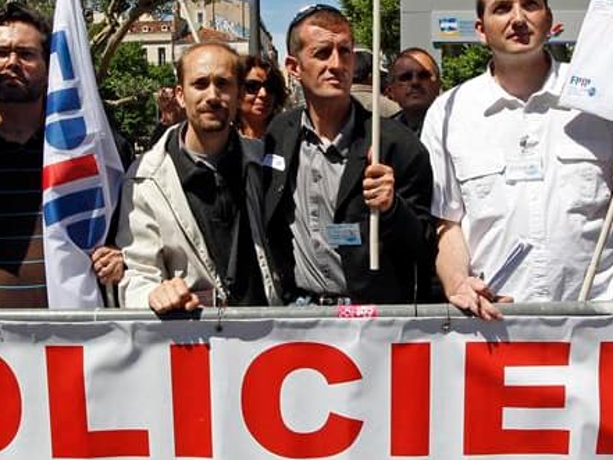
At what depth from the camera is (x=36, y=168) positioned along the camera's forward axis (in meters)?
3.03

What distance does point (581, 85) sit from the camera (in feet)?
8.72

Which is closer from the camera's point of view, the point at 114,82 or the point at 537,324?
the point at 537,324

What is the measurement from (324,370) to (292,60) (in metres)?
1.25

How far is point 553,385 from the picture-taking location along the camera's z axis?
2.42 m

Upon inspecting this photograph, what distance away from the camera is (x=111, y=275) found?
2.80 metres

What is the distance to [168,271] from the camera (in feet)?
9.24

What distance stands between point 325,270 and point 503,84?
0.87m

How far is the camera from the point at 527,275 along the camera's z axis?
112 inches

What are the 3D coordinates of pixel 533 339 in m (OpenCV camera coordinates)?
(0.63, 0.30, 2.41)

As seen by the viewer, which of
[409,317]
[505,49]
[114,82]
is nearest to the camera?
[409,317]

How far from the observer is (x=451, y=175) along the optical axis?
294 cm

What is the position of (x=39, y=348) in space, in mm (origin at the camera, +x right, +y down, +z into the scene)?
(-743, 329, 2410)

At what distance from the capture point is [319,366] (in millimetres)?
2410

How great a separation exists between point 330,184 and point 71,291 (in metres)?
0.92

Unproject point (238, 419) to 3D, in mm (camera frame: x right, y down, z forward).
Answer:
(-189, 524, 2414)

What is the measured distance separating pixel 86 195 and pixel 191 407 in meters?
0.82

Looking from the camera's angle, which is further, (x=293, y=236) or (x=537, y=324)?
(x=293, y=236)

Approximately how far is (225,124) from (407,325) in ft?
3.21

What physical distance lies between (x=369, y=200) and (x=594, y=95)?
2.48 feet

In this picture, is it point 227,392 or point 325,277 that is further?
point 325,277

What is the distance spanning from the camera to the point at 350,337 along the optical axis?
7.89 feet

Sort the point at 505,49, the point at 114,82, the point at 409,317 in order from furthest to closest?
the point at 114,82 → the point at 505,49 → the point at 409,317
